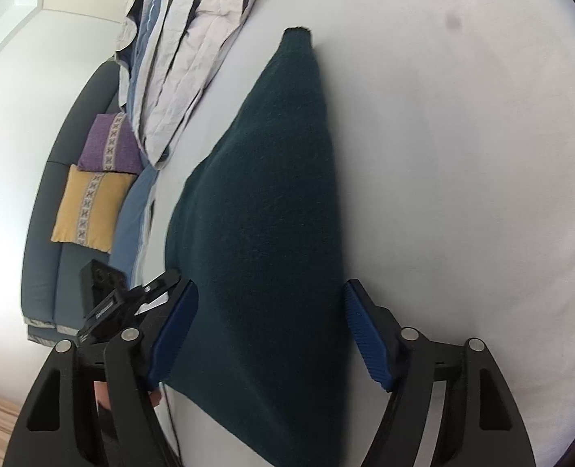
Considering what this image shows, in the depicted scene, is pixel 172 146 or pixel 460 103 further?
pixel 172 146

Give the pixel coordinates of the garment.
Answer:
(268,222)

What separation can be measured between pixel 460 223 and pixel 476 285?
0.082 ft

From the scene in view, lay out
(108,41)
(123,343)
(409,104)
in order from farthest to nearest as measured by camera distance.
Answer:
(108,41), (409,104), (123,343)

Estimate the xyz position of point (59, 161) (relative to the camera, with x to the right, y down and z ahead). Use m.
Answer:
(-1.572, -0.497, 1.171)

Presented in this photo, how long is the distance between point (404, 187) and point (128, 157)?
1.524 metres

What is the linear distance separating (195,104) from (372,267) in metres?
0.546

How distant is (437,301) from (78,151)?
199.7cm

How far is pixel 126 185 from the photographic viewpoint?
1.180 m

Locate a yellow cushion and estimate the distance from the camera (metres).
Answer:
[88, 210], 1.080 metres

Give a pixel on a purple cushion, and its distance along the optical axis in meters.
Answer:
[109, 145], 1.184 meters

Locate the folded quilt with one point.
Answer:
(191, 63)

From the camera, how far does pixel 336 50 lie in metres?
0.156

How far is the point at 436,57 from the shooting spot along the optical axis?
9.1 centimetres

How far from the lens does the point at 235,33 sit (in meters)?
0.372

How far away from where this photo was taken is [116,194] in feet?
3.754

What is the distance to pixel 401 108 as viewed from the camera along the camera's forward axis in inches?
4.34

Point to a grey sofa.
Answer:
(44,242)

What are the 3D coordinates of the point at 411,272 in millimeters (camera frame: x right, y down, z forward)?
(53, 17, 98)

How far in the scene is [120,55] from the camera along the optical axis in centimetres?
60.1

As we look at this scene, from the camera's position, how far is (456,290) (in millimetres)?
80

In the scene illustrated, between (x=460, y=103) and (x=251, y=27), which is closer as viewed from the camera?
(x=460, y=103)
